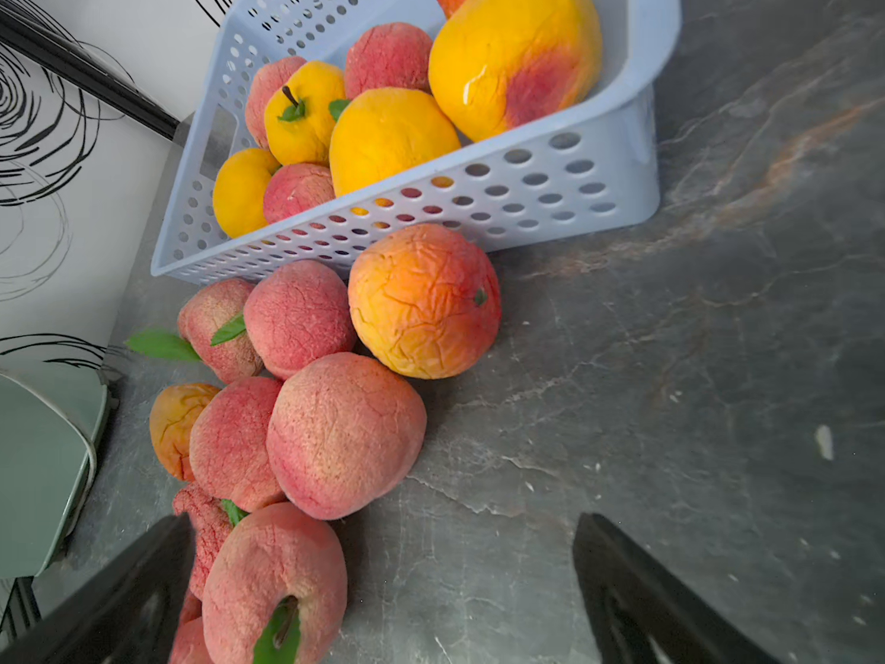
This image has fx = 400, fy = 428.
in this photo, which way does the orange-yellow peach at pixel (425,309) have to slide to end up at the orange peach at pixel (283,556): right or left? -> left
From the camera's view, to reach the basket at pixel (559,178), which way must the orange-yellow peach at pixel (425,309) travel horizontally? -> right
The pink peach at pixel (299,324) is the destination. Which way should the basket at pixel (559,178) be pushed: left or right? -> left
In comparison to the pink peach at pixel (299,324), how is the basket at pixel (559,178) placed relative to the camera: closer or farther? -> closer
To land on the orange-yellow peach at pixel (425,309), should the orange peach at pixel (283,556) move up or down on screen? -> up
In the image, which vertical direction moves the gripper toward the basket at pixel (559,178)? -> up
